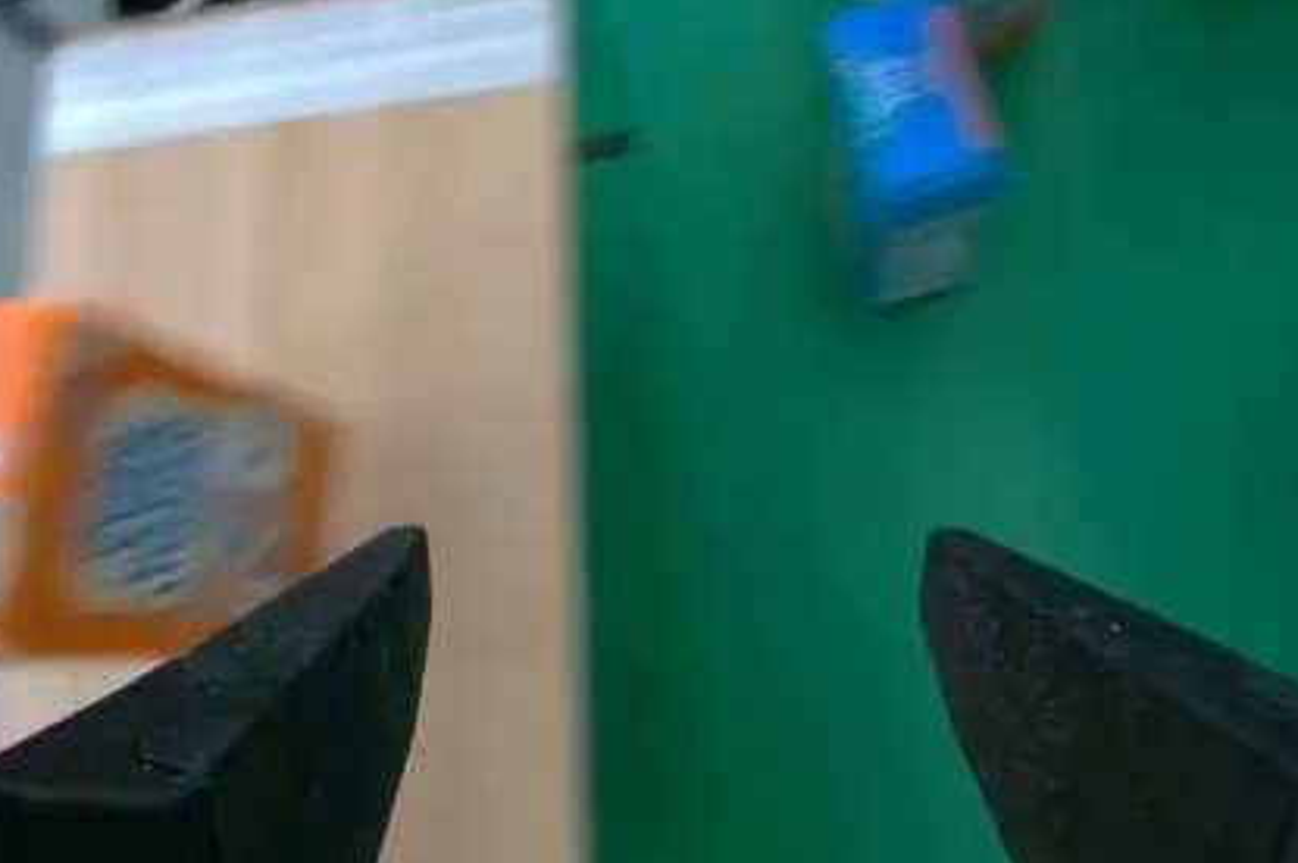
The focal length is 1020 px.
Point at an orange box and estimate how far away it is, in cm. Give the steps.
Location: (89, 483)
Edge pixels: (71, 304), (71, 655)
Size in pixels = 655 − 304 = 351 px
Physical size ≈ 7.4 cm
Depth = focal length × physical size ÷ size in pixels = 1020 × 7.4 ÷ 351 = 21.5 cm
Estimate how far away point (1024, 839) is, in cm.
8.7
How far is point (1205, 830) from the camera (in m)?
0.065
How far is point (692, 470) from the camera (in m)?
0.442
